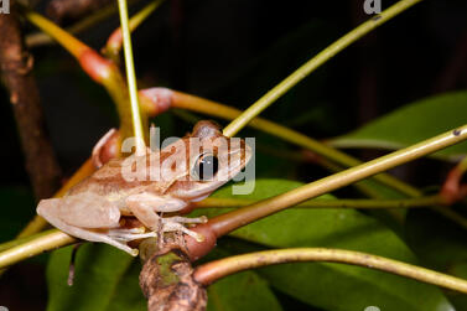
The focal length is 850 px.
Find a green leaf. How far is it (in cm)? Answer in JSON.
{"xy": [94, 300], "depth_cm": 16.9}
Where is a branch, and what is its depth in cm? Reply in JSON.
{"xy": [25, 100], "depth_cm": 18.4}
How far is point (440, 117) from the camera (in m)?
0.205
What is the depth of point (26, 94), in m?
0.184
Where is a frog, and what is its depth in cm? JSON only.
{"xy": [148, 195], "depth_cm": 15.8}
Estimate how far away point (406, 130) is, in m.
0.209
